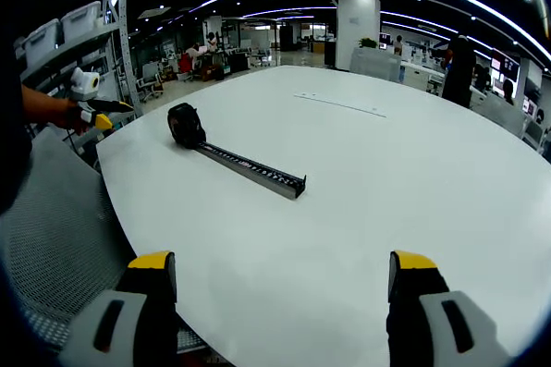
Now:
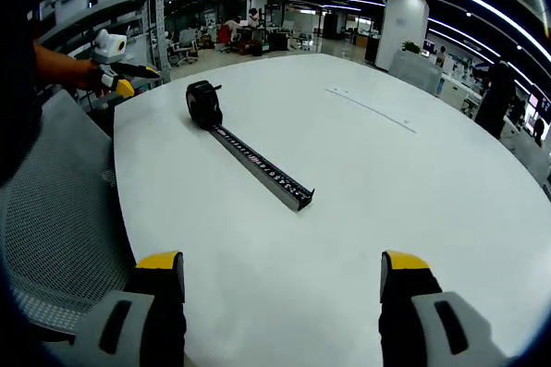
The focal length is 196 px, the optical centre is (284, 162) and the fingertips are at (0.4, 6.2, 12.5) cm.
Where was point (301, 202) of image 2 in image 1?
[297, 189]
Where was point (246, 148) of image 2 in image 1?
[234, 156]
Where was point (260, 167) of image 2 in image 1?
[251, 170]
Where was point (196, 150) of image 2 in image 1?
[185, 168]
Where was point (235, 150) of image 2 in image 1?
[224, 160]
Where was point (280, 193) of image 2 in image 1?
[275, 187]
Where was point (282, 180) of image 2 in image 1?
[275, 176]
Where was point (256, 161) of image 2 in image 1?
[247, 165]
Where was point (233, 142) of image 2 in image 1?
[221, 154]
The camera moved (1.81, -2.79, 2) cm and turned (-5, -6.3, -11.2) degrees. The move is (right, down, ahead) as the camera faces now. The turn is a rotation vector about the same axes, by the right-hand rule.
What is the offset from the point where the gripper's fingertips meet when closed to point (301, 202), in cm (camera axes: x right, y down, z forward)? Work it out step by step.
Same point in image 1: (297, 189)
Lens distortion: small
With the camera's turn undone = (297, 189) rotated by (5, 6.3, 11.2) degrees = (315, 176)
Parallax in y = 176 - 202 = -26 px
Pixels from centre = 176 - 162 = 14 px
Depth = (focal length · move down - pixels from centre · move ahead) / parallax = (196 · (-2.79) - 14 · 2) / (-26) = (-546.84 - 28) / (-26) = -574.84 / (-26) = 22.1 cm
Right of the camera = (x - centre x) · depth / focal length = (301 - 284) · 22.1 / 196 = 1.9 cm
Down from the camera = (y - centre y) · depth / focal length = (202 - 162) · 22.1 / 196 = 4.5 cm
From the fingertips = (right, down, depth) - fingertips = (1.9, 4.5, 22.1) - (0.4, 6.2, 12.5) = (1.5, -1.7, 9.6) cm
Would the fingertips close on that exact spot? no
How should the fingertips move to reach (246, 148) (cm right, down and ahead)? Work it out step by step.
Same point in image 1: (234, 156)
Lens distortion: small
With the camera's turn undone = (234, 156) rotated by (5, 6.3, 11.2) degrees = (260, 132)
Parallax in y = 132 - 148 = -16 px
Pixels from centre = 132 - 162 = -30 px
Depth = (focal length · move down - pixels from centre · move ahead) / parallax = (196 · (-2.79) - (-30) · 2) / (-16) = (-546.84 - (-60)) / (-16) = -486.84 / (-16) = 30.4 cm
Right of the camera ≈ -6.1 cm
Down from the camera ≈ -2.3 cm
From the fingertips = (right, down, depth) - fingertips = (-6.1, -2.3, 30.4) - (0.4, 6.2, 12.5) = (-6.5, -8.5, 17.9) cm
Would the fingertips close on that exact spot? no
